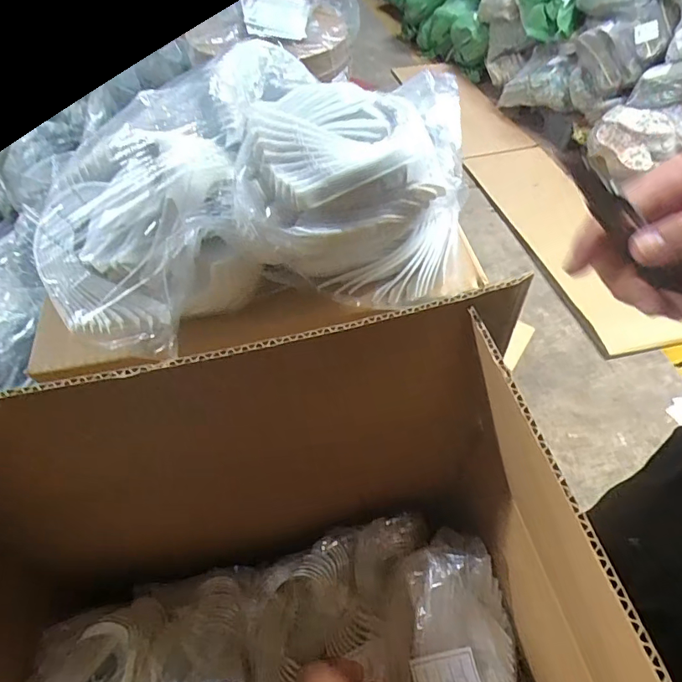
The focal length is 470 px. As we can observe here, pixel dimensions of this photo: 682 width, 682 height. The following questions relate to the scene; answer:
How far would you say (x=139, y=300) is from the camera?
30.0 cm

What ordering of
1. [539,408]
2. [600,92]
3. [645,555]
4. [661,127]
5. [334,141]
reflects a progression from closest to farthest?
1. [334,141]
2. [645,555]
3. [539,408]
4. [661,127]
5. [600,92]

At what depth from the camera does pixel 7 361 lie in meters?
0.878

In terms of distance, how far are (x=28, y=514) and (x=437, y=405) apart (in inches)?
14.07

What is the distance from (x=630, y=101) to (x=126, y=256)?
2.218 meters

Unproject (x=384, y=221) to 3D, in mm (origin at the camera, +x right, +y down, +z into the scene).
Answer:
(27, -73, 288)

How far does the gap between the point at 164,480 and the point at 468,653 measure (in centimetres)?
30.1

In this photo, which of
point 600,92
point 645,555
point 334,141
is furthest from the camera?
point 600,92

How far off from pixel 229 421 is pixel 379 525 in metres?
0.185

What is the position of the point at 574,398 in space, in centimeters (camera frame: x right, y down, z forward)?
(65.8, 16.2, 133.0)

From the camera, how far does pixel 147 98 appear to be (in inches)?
13.27

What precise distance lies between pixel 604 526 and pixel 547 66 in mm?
2445

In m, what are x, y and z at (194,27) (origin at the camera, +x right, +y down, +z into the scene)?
(-0.281, -0.602, 0.905)

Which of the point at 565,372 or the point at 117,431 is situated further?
the point at 565,372

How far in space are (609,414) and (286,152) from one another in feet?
4.356

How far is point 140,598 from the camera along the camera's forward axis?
0.458 m

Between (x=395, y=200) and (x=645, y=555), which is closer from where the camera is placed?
(x=395, y=200)

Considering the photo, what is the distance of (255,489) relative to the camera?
18.11 inches

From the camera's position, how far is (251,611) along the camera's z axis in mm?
469

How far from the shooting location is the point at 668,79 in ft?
5.725

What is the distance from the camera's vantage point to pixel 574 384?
1.360 metres

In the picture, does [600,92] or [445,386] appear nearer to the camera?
[445,386]

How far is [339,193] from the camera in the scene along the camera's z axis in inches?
10.40
